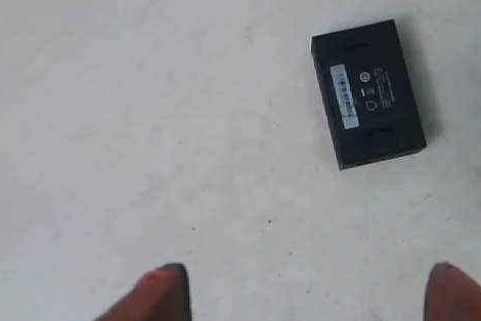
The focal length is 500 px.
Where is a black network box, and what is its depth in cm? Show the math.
Location: (368, 97)
Opposite edges: (352, 29), (383, 158)
Size in the image = √((383 − 352)² + (158 − 29)²) = 133 px
Actual size ≈ 8.3 cm
Distance from the camera = focal length × actual size / size in the image = 500 × 8.3 / 133 = 31.2 cm
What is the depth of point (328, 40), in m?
0.310
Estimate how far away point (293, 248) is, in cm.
31.2
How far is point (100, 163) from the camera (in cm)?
31.8
